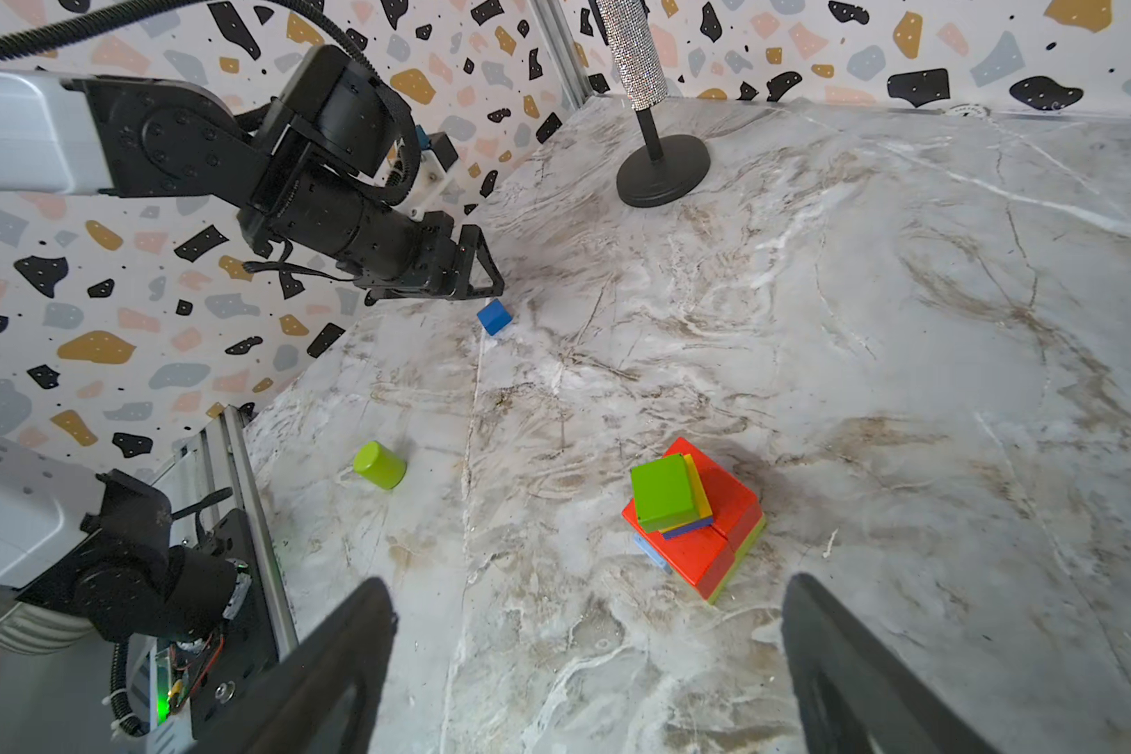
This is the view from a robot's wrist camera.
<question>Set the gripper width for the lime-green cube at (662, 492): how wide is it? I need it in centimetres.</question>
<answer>3.0 centimetres</answer>
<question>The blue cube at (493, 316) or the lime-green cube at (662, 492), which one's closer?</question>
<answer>The lime-green cube</answer>
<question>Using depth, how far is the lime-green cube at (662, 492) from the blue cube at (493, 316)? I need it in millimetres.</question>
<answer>323 millimetres</answer>
